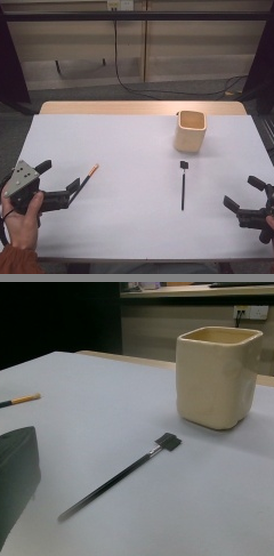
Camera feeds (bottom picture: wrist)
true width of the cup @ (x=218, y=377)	9.9 cm
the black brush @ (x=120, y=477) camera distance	25.4 cm
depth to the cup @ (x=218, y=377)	27.3 cm
